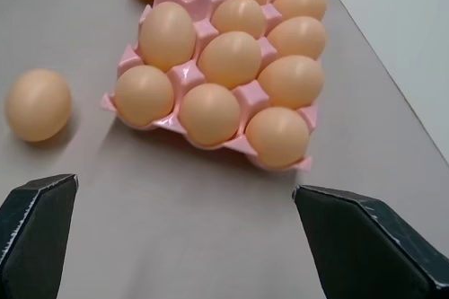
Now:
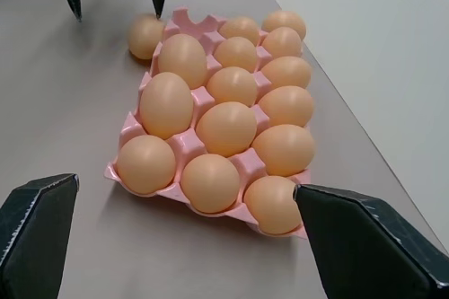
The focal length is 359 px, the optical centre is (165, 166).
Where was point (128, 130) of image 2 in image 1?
[127, 62]
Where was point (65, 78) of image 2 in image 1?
[66, 16]
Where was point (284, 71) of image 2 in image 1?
[297, 2]
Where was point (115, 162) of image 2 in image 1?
[113, 95]
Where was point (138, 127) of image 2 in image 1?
[137, 59]
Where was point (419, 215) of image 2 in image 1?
[438, 154]
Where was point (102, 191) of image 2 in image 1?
[104, 123]
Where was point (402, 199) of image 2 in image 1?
[421, 138]
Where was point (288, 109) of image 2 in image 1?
[298, 40]
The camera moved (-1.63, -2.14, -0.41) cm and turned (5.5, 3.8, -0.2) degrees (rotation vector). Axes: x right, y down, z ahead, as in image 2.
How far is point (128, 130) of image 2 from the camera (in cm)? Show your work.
In image 1: (127, 62)
Lens distortion: small
With the camera's turn undone = (127, 62) rotated by (-5.5, -3.8, 0.2) degrees = (104, 98)
Parallax in y = 98 - 130 = -32 px
Pixels from centre = 98 - 166 = -68 px
Depth = (focal length * move down - pixels from centre * move ahead) / parallax = (359 * (-2.14) - (-68) * (-0.41)) / (-32) = (-768.26 - 27.88) / (-32) = -796.14 / (-32) = 24.9 cm
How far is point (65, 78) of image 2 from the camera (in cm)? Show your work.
In image 1: (66, 16)
Lens distortion: small
With the camera's turn undone = (66, 16) rotated by (-5.5, -3.8, 0.2) degrees = (44, 52)
Parallax in y = 52 - 78 = -26 px
Pixels from centre = 52 - 166 = -114 px
Depth = (focal length * move down - pixels from centre * move ahead) / parallax = (359 * (-2.14) - (-114) * (-0.41)) / (-26) = (-768.26 - 46.74) / (-26) = -815 / (-26) = 31.3 cm
